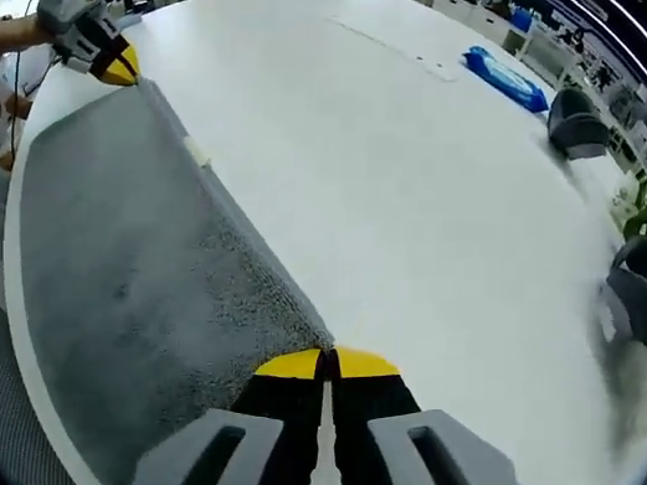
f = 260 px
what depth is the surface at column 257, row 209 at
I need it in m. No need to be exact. 0.16m.
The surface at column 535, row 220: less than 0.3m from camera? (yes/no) Yes.
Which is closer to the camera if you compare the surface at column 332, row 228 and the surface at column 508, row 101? The surface at column 332, row 228.
